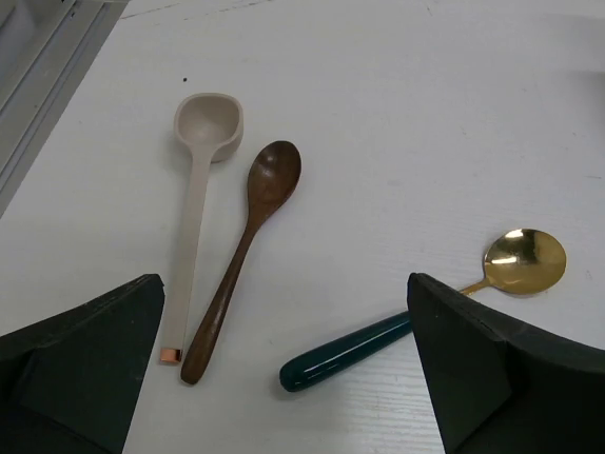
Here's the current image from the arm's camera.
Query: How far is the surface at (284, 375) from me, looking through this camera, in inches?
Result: Somewhere near 7.9in.
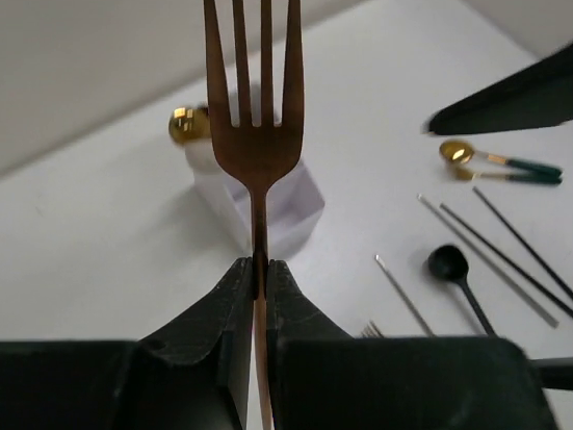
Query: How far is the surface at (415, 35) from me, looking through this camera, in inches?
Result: Somewhere near 28.2in.
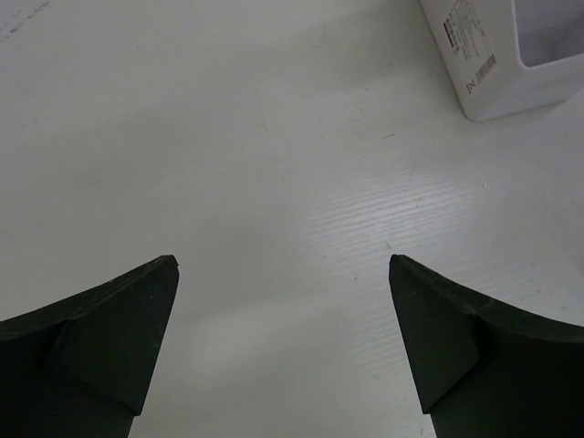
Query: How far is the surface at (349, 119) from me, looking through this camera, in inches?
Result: Somewhere near 11.2in.
